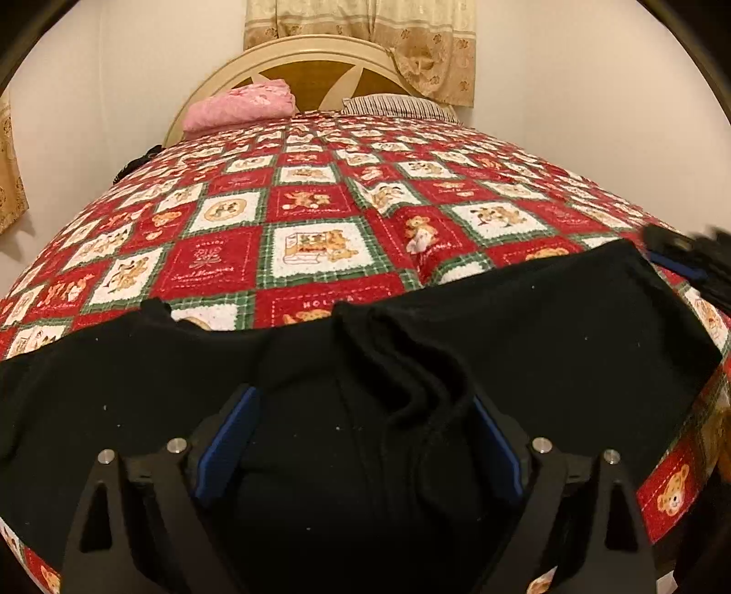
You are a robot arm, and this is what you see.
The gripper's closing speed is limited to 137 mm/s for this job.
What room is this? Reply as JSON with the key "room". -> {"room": "bedroom"}
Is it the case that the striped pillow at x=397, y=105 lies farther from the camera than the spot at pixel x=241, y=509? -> Yes
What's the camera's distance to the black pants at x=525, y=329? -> 12 centimeters
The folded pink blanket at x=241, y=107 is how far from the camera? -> 96 centimeters
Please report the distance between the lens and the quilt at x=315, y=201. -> 27 centimeters
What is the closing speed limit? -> The closing speed limit is 137 mm/s.
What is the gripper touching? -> The gripper's fingers are touching a piece of black fabric.
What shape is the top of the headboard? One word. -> Curved
